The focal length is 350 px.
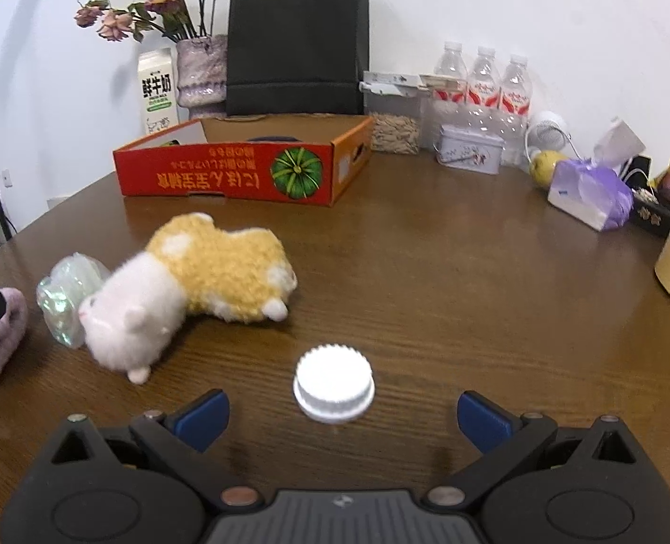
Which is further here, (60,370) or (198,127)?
(198,127)

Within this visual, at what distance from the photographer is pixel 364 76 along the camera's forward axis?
0.552 metres

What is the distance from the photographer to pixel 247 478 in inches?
5.30

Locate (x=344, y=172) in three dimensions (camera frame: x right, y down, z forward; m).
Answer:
(0.011, -0.117, 0.405)

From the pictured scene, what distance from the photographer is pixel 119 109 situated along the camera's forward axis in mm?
781

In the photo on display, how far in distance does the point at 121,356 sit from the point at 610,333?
0.338 meters

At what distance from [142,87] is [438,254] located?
2.125 feet

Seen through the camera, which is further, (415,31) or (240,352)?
(415,31)

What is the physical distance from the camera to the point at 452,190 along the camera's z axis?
44.1 cm

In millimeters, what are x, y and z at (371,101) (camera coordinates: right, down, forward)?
(60, -299, 561)

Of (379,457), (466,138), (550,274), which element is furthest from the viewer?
(466,138)

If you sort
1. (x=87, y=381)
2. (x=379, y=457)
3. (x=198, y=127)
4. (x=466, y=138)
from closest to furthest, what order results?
(x=379, y=457), (x=87, y=381), (x=466, y=138), (x=198, y=127)

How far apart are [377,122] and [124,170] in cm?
41.3

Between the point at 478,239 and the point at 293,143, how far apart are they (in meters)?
0.209

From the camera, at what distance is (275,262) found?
0.667 ft

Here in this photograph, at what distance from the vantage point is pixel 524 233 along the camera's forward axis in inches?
13.68

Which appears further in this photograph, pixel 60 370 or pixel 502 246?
pixel 502 246

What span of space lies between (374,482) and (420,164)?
1.632ft

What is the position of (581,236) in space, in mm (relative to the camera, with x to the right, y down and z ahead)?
(301, -52, 355)

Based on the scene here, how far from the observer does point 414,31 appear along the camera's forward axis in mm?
548

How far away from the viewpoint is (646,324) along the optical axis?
22.1cm

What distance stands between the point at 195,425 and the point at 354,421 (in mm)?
89

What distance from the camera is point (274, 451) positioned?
0.483 ft
